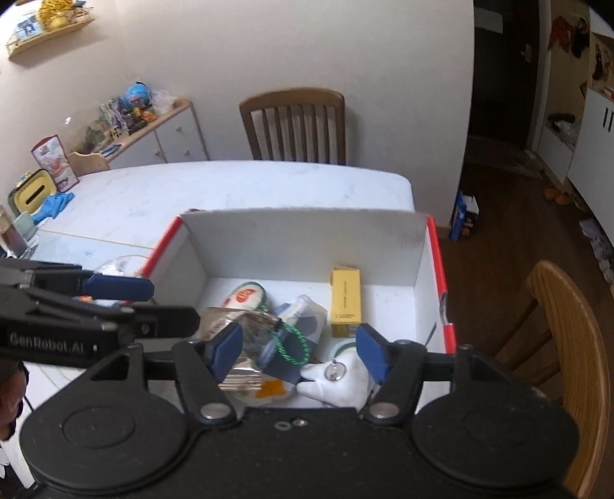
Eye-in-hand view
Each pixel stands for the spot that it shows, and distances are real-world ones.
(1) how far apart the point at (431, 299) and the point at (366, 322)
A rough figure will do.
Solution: roughly 9cm
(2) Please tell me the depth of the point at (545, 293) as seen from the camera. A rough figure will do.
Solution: roughly 30cm
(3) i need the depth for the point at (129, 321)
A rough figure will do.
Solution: roughly 11cm
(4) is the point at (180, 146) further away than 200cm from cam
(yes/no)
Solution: no
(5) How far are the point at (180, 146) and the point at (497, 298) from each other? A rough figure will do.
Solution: roughly 168cm
